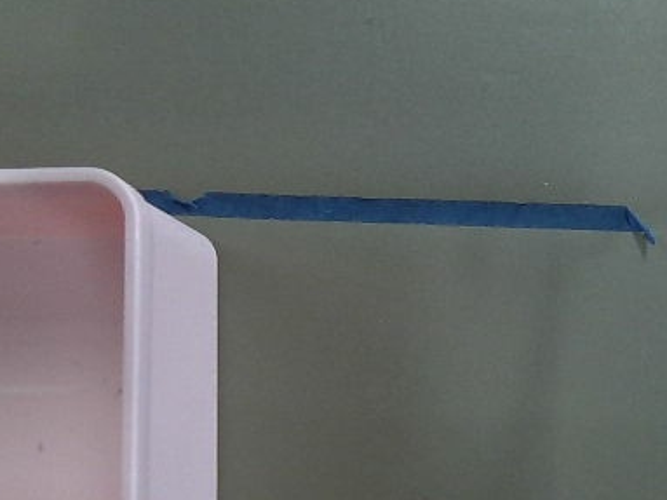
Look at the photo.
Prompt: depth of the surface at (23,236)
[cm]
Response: 34.3 cm

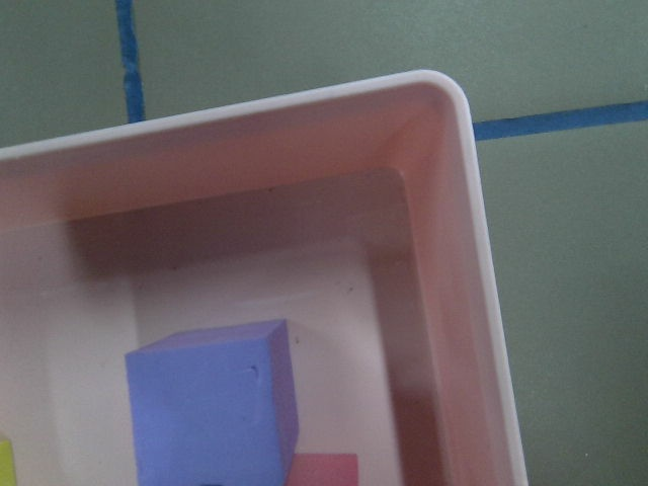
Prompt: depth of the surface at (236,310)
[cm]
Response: 25.7 cm

